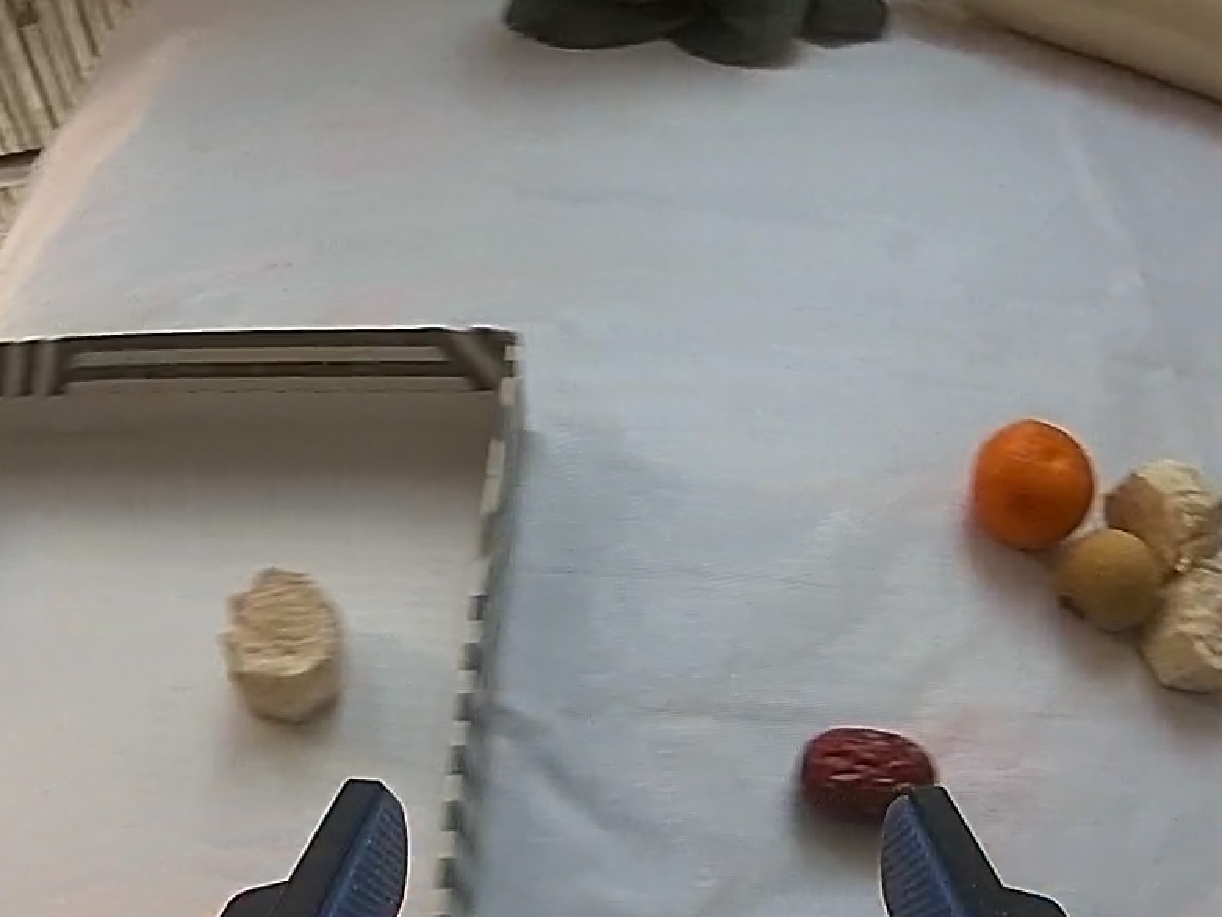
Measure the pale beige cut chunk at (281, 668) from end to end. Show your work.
True size ≈ 3.4 cm
Edges: (281, 568), (281, 725)
Size in pixels = 725 − 568 = 157 px
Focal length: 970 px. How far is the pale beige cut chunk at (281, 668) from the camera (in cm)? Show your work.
Distance from the camera = focal length × true size ÷ size in pixels = 970 × 3.4 ÷ 157 = 21.0 cm
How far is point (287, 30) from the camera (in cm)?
36.8
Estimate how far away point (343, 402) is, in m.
0.232
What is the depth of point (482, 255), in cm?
28.3
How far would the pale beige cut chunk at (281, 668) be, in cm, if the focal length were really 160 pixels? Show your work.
Distance from the camera = focal length × true size ÷ size in pixels = 160 × 3.4 ÷ 157 = 3.5 cm
